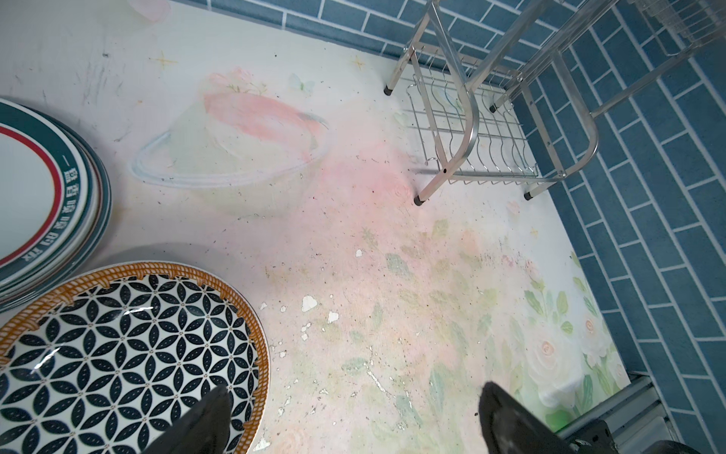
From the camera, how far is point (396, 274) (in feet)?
1.240

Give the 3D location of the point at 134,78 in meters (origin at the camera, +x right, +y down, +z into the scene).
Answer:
(-0.281, -0.198, 0.325)

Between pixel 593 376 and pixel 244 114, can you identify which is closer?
pixel 244 114

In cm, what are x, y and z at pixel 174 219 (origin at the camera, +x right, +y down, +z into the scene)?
(-20.7, -2.6, 29.2)

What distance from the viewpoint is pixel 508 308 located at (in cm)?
44.2

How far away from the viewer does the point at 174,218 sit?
292 millimetres

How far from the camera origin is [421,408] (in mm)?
330

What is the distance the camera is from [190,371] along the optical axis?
0.795 feet

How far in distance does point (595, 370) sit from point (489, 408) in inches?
23.15

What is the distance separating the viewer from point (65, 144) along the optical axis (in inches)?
9.26

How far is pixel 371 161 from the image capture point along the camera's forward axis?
42.8 cm

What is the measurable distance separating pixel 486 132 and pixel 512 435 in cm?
64.4

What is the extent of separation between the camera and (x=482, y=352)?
1.287 feet

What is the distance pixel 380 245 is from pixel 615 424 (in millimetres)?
522

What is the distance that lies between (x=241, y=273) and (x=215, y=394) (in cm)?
23.1

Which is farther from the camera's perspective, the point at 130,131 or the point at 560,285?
the point at 560,285

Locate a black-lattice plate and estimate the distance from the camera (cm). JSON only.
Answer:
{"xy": [117, 345], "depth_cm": 22.8}

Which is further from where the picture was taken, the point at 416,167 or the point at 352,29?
the point at 352,29

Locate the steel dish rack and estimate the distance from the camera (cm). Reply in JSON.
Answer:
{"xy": [469, 129], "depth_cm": 31.9}
